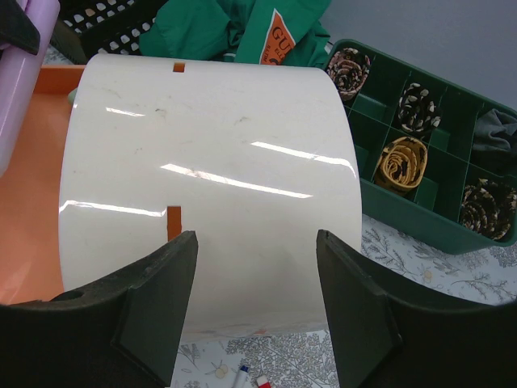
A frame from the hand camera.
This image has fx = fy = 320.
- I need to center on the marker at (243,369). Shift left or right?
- Left.
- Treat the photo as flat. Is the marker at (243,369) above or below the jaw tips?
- Below.
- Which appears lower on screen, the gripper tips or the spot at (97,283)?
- The spot at (97,283).
